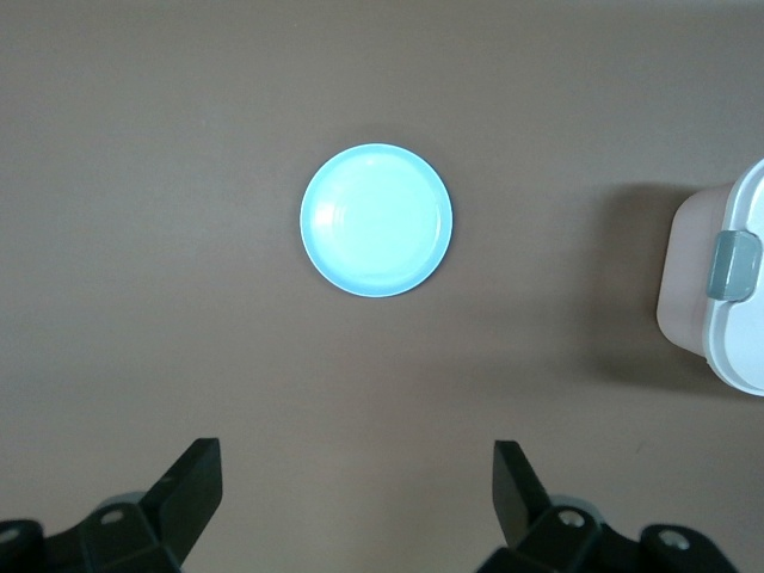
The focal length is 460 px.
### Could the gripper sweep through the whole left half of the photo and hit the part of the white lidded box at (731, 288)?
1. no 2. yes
1.

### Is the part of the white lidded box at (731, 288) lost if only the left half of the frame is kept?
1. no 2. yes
2.

